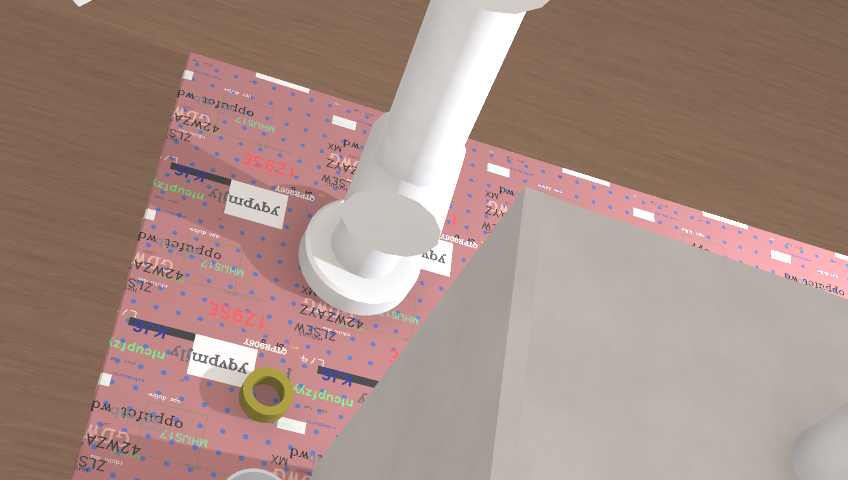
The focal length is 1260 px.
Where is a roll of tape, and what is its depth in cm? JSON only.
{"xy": [270, 380], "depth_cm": 123.4}
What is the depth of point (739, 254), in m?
1.557
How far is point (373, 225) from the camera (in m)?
1.202
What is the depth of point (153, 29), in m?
2.545
